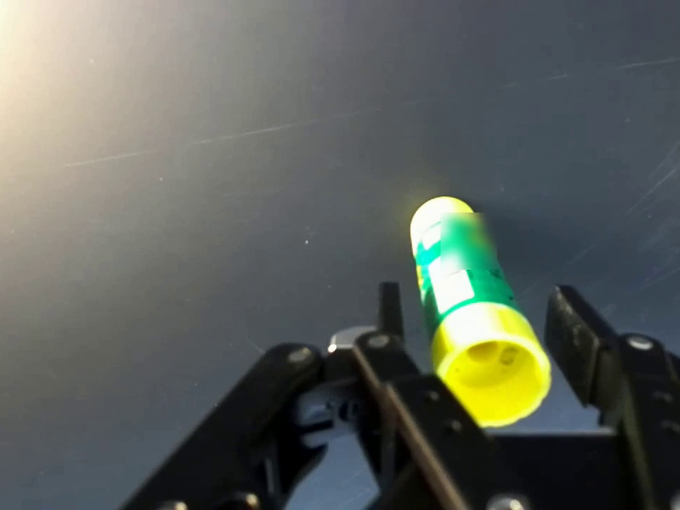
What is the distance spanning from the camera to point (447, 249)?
17.8 cm

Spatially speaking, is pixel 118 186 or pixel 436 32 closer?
pixel 436 32

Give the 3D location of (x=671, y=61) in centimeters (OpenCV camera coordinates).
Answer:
(13.4, -7.9, 20.1)

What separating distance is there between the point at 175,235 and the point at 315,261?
66 millimetres

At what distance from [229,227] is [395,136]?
0.09m

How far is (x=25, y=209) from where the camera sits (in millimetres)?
251

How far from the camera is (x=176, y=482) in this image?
8.4 centimetres

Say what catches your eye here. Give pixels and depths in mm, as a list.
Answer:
- stick (478,323): 135 mm

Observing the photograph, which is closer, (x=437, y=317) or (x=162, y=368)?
(x=437, y=317)

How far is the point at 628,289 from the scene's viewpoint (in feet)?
0.80

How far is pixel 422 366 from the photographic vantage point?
0.891 feet

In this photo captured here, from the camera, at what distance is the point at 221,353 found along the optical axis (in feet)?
0.91

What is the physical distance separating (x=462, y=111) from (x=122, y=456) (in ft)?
0.88

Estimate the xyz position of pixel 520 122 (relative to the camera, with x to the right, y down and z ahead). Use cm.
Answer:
(7.7, -5.6, 21.6)

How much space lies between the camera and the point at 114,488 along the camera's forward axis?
1.058ft

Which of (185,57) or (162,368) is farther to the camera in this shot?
(162,368)

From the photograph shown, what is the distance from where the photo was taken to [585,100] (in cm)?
21.0

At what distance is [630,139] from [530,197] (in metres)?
0.05
